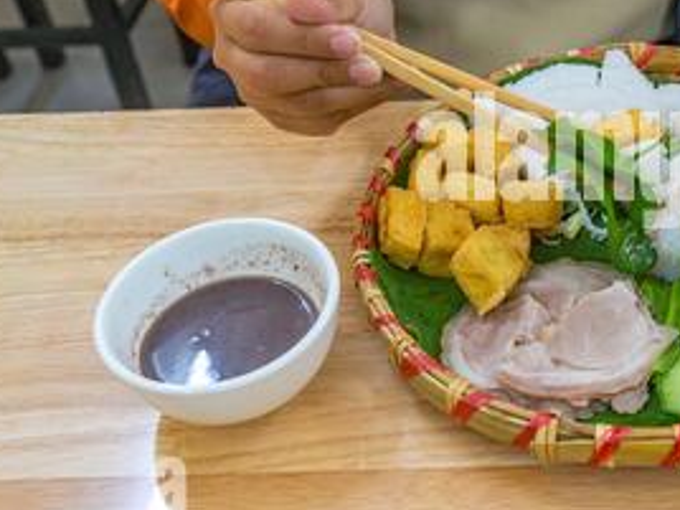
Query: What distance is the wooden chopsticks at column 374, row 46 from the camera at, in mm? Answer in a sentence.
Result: From the viewpoint of this photo, the wooden chopsticks at column 374, row 46 is 791 mm away.
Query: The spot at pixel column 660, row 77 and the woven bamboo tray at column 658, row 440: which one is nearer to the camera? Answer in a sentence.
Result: Comparing how far the spot at pixel column 660, row 77 and the woven bamboo tray at column 658, row 440 are from the camera, the nearer is the woven bamboo tray at column 658, row 440.
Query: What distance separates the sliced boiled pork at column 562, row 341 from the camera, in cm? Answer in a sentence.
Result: The range from the camera to the sliced boiled pork at column 562, row 341 is 74.7 cm.
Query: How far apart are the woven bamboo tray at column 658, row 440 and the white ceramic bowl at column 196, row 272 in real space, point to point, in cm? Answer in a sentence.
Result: A string stretched from the woven bamboo tray at column 658, row 440 to the white ceramic bowl at column 196, row 272 would measure 23.5 cm.
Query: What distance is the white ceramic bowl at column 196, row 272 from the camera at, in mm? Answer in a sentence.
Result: From where the picture was taken, the white ceramic bowl at column 196, row 272 is about 768 mm away.
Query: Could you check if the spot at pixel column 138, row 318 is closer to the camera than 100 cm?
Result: Yep.
